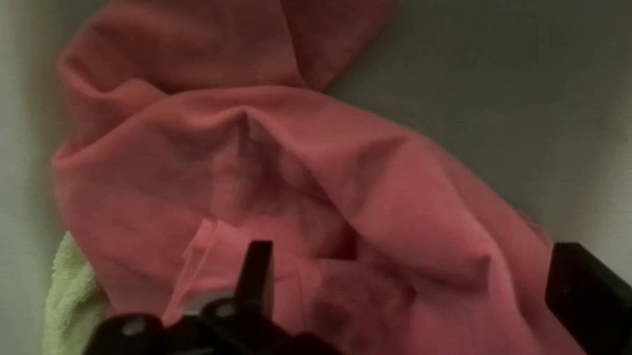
pixel (x=427, y=106) camera range: 0.190 metres.
3D distance between pixel (x=568, y=169) and pixel (x=485, y=334): 0.075 metres.
pixel (x=118, y=85) observed depth: 0.184 metres.
line length pixel (x=118, y=85) to pixel (x=427, y=106): 0.112 metres.
true distance pixel (x=544, y=22) to pixel (x=254, y=94): 0.101 metres.
